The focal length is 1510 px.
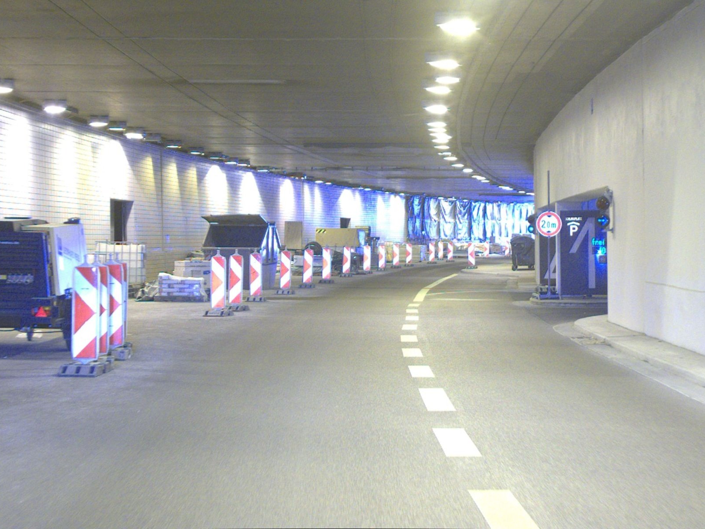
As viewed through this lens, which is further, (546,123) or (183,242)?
(183,242)

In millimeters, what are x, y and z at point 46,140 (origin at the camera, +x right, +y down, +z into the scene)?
(-6792, -2723, 33398)

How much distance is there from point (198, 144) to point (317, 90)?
16.6 meters

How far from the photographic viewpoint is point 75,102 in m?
32.2

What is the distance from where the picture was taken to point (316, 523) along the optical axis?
808cm

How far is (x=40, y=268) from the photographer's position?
62.5 feet

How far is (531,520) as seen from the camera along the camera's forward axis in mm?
8221

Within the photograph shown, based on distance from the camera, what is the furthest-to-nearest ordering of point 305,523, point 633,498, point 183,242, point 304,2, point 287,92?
1. point 183,242
2. point 287,92
3. point 304,2
4. point 633,498
5. point 305,523

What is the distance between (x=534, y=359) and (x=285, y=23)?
18.4 feet

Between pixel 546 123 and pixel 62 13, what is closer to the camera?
pixel 62 13

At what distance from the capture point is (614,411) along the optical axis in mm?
13510

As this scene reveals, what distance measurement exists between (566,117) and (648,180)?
1375cm

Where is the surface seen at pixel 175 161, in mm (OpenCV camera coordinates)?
(-5596, -3244, 47628)

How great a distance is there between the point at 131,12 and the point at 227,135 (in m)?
24.4

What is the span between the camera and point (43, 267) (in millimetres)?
16865

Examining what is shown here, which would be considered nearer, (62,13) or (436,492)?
(436,492)

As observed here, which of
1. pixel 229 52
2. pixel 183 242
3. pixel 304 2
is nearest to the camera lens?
pixel 304 2

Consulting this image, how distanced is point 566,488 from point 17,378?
8.43m

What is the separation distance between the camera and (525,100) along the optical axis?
31.9 m

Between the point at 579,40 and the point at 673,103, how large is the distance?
2010 millimetres

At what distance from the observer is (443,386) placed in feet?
51.5

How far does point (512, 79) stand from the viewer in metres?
27.7

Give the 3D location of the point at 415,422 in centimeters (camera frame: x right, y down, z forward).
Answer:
(52, 130, 1252)
